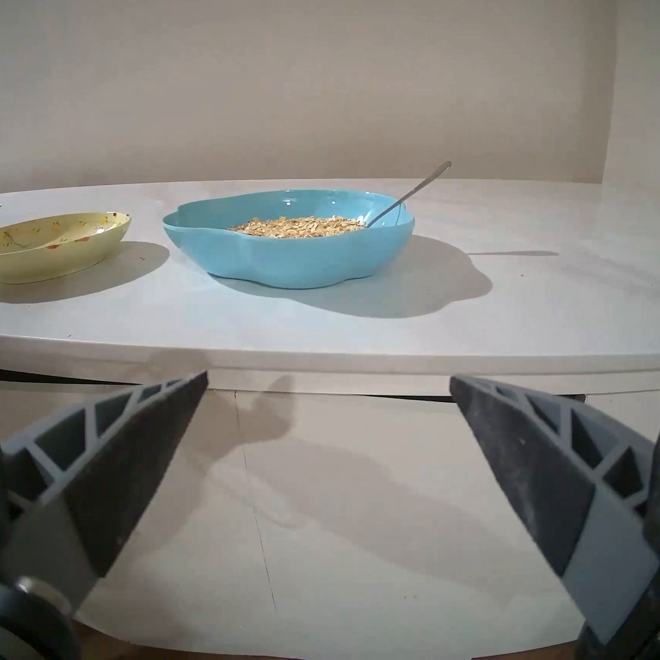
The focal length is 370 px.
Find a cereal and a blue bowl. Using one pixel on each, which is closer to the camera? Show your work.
Cereal: pixel (310, 225), depth ≈ 41.7 cm
Blue bowl: pixel (279, 262), depth ≈ 26.7 cm
Depths: 26.7 < 41.7
Closer to the camera: blue bowl
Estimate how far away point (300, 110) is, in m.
1.064
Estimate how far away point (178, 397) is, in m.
0.090
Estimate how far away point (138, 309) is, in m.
0.264
